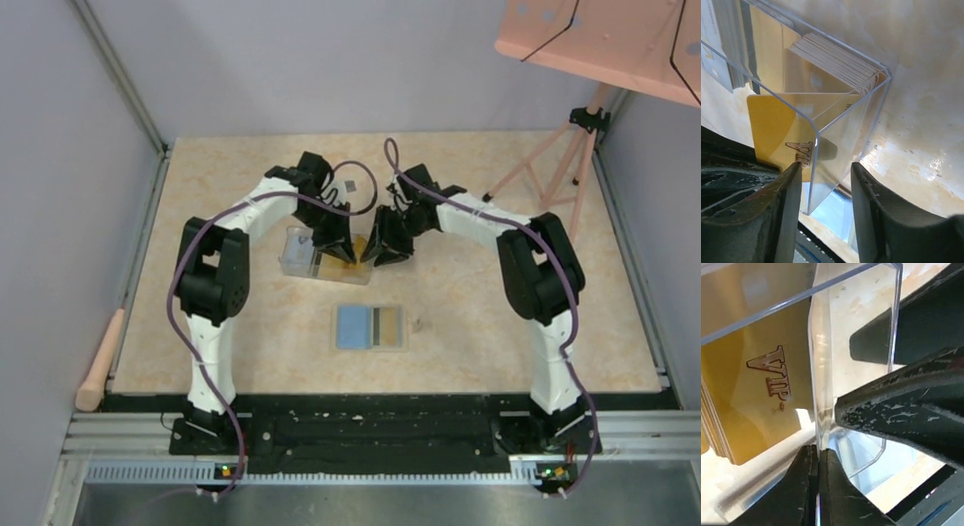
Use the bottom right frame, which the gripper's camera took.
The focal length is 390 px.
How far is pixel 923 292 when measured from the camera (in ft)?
0.467

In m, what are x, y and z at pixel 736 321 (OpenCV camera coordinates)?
(-0.031, -0.023, 0.126)

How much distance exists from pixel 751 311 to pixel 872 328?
4.6 centimetres

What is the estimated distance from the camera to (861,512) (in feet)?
0.274

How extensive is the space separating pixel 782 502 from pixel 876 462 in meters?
0.227

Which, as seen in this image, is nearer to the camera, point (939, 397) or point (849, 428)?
point (939, 397)

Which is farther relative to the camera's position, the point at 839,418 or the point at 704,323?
the point at 839,418

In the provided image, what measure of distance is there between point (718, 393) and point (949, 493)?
415 millimetres

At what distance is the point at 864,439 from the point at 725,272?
0.176 m

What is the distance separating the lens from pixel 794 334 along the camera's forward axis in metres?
0.143

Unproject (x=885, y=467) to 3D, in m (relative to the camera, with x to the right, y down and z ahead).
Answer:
(0.045, 0.063, 0.332)

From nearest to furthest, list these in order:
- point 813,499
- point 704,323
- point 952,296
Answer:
point 813,499 < point 704,323 < point 952,296

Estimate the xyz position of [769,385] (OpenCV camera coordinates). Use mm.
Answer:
(-25, -3, 151)

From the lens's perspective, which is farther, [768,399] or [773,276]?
[768,399]

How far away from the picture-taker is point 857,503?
0.090 metres

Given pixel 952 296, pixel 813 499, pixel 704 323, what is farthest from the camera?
pixel 952 296

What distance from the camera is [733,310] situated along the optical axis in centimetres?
12.4

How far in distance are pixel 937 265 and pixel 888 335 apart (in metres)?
0.100

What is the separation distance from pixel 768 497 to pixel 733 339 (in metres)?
0.058

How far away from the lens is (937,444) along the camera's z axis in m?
0.139

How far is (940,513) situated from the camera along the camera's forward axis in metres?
0.507

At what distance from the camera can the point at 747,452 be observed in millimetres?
164

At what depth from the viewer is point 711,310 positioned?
0.120 meters
